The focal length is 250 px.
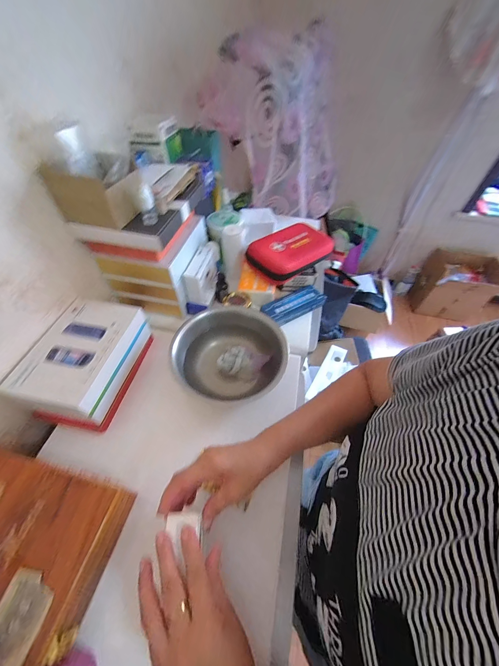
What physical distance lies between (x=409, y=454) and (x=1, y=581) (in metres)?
0.436

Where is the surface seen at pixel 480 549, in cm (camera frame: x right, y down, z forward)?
(15.2, 14.3, 16.4)

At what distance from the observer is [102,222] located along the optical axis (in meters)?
0.408

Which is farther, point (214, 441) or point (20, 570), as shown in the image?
point (214, 441)

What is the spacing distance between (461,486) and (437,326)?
2112mm

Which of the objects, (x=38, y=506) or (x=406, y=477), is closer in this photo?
(x=406, y=477)

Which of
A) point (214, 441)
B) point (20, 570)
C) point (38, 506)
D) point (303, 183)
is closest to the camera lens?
point (20, 570)

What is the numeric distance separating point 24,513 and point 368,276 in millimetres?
1713

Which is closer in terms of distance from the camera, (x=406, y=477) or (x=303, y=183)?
(x=406, y=477)

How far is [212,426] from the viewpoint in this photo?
53.1cm

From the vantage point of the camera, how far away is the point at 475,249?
1.616 meters

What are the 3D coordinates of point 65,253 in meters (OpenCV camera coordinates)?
(-0.321, -0.138, 0.433)

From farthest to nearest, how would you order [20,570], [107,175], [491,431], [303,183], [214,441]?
[303,183], [214,441], [107,175], [20,570], [491,431]

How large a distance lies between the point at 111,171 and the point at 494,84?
147.3 cm

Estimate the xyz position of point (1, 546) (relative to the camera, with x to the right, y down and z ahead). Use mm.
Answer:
(-279, 240, 281)

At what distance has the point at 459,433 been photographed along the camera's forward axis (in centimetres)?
20.6

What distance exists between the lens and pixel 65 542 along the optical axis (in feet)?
0.934

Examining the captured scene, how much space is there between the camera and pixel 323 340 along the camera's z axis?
1307 mm

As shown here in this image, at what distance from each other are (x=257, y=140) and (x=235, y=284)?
370 mm

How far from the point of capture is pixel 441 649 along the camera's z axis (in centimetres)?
15.9

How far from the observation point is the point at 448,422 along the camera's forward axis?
0.710 ft

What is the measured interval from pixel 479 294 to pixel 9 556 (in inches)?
88.99

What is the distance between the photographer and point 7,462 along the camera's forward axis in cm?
33.1
